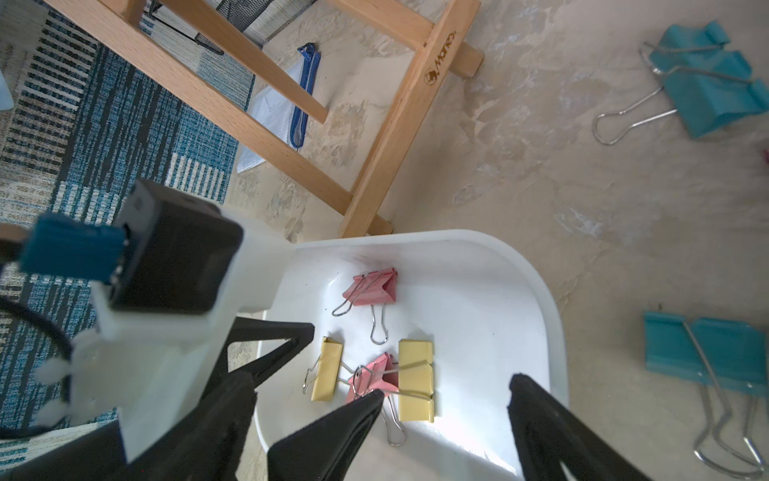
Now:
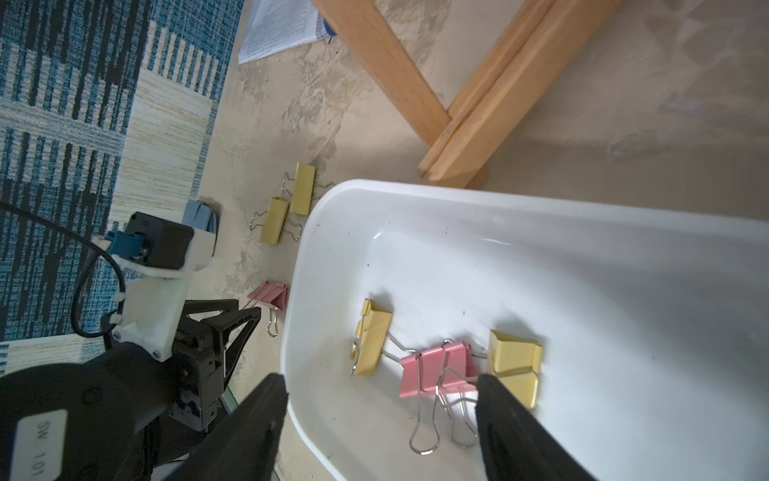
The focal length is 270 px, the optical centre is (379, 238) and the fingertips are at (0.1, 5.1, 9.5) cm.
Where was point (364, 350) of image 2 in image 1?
[320, 377]
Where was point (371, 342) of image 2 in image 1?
[327, 371]
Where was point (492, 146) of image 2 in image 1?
[374, 209]
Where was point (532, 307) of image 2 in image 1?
[427, 317]
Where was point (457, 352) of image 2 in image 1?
[382, 362]
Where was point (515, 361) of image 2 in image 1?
[413, 357]
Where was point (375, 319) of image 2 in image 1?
[327, 349]
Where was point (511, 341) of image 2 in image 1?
[408, 342]
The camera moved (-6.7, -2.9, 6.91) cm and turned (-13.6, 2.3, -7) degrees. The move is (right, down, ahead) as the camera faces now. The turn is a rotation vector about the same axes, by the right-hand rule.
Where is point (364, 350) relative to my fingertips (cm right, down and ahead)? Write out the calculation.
Match in image 1: (320, 377)
Lens distortion: small
Without the rotation = (320, 377) rotated by (13.6, -2.3, 7) degrees = (302, 297)
Disparity in x = 302 - 364 = -62 px
Pixels from centre = 302 - 379 = -77 px
Depth = (focal length × move right - pixels from centre × move ahead) / disparity = (270 × (-6.7) - (-77) × 6.91) / (-62) = (-1809 - (-532.07)) / (-62) = -1276.93 / (-62) = 20.6 cm
Right of the camera ≈ -1.1 cm
Down from the camera ≈ 7.9 cm
From the fingertips = (right, down, depth) - fingertips = (-1.1, 7.9, 20.6) - (0.1, 5.1, 9.5) = (-1.2, 2.8, 11.1) cm
Is that point where the fingertips would close? no
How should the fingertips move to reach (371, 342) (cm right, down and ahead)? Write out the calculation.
Match in image 1: (327, 371)
Lens distortion: small
Without the rotation = (327, 371) rotated by (13.6, -2.3, 7) degrees = (309, 292)
Disparity in x = 309 - 371 = -62 px
Pixels from centre = 309 - 379 = -70 px
Depth = (focal length × move right - pixels from centre × move ahead) / disparity = (270 × (-6.7) - (-70) × 6.91) / (-62) = (-1809 - (-483.7)) / (-62) = -1325.3 / (-62) = 21.4 cm
Right of the camera ≈ -0.6 cm
Down from the camera ≈ 7.8 cm
From the fingertips = (right, down, depth) - fingertips = (-0.6, 7.8, 21.4) - (0.1, 5.1, 9.5) = (-0.7, 2.7, 11.9) cm
Is that point where the fingertips would close? no
